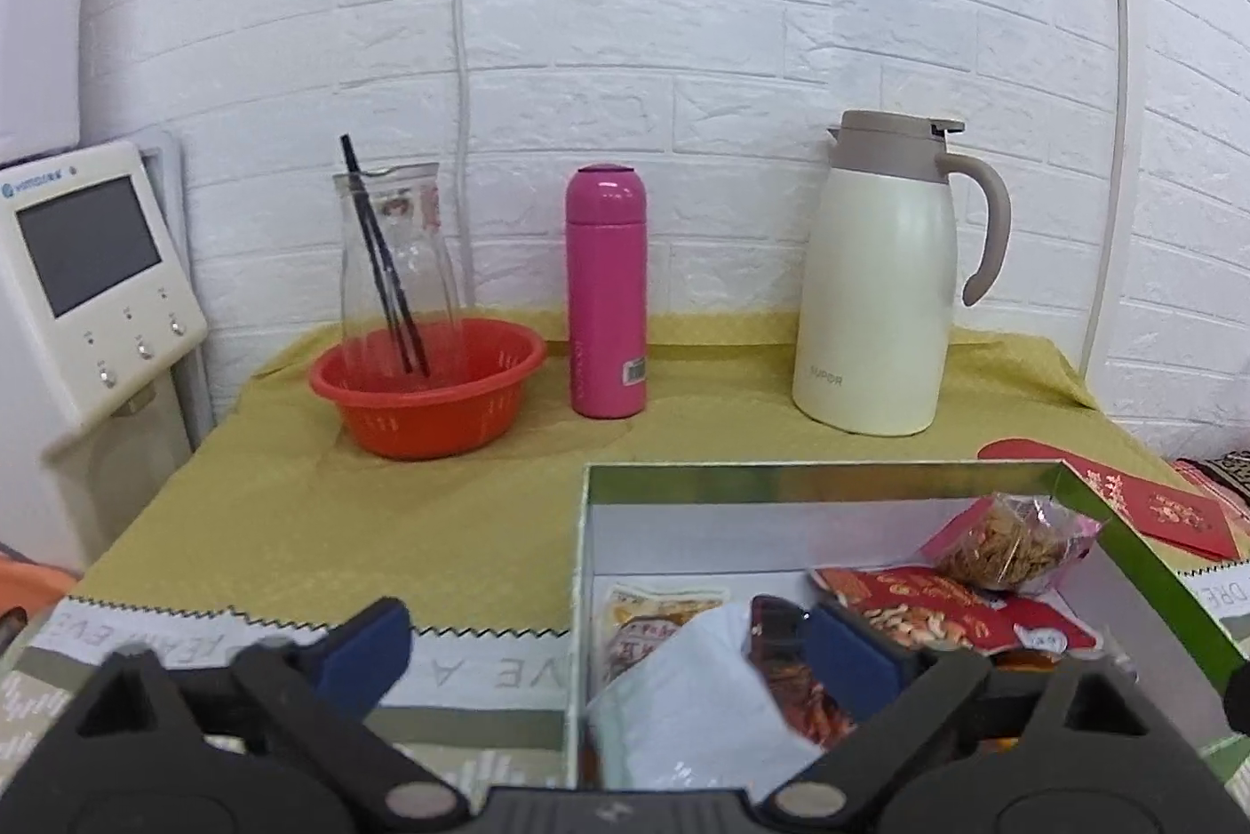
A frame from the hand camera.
If the pink bottle seen at (606, 205) were packed so it is in the same image column as the cream thermos jug seen at (877, 286), would that mean pushing it right? Answer: Yes.
From the camera's viewpoint, should the cream thermos jug seen at (877, 286) be moved right or left to close the sideways gap to the pink bottle seen at (606, 205)? Answer: Left.
